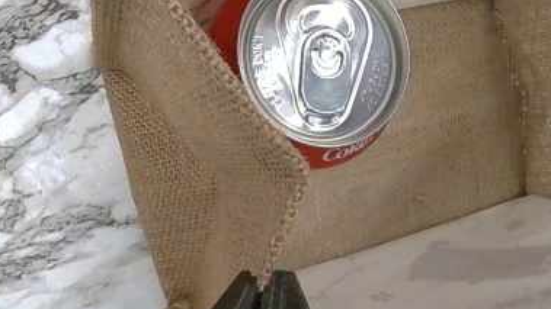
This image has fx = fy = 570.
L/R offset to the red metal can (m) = 0.015 right
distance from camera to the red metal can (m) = 0.166
